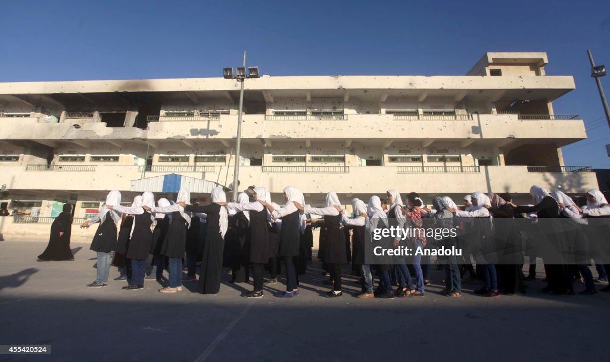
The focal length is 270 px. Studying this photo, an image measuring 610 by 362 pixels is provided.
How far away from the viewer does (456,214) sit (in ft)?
17.1

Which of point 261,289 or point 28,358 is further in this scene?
point 261,289

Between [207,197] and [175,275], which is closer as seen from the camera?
[175,275]

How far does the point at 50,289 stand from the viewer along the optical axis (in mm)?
4773

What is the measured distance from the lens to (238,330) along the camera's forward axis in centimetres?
294

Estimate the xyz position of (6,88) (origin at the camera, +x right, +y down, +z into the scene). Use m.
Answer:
(-20.33, -6.32, 18.72)

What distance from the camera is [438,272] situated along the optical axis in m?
7.50

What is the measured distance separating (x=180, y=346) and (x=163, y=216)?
381 centimetres

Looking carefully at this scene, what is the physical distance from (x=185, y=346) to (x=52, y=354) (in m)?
1.05

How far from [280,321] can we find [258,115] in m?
15.7

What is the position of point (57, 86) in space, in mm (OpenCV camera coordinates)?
(-16551, -6314, 18359)

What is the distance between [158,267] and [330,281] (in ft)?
12.3

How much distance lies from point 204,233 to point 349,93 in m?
13.9

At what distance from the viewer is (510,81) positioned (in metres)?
17.1

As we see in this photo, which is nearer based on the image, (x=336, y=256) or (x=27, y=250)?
(x=336, y=256)

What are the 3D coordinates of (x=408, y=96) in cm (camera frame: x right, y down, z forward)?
(704, -574, 1870)

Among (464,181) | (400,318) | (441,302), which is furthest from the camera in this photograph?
(464,181)

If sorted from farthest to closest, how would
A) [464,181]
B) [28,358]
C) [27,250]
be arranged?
[464,181] > [27,250] > [28,358]

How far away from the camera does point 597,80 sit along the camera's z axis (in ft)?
43.7

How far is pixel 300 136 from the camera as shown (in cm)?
1723

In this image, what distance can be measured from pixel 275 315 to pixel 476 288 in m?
4.16

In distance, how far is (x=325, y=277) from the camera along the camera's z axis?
6797 mm

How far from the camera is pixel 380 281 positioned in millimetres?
4703
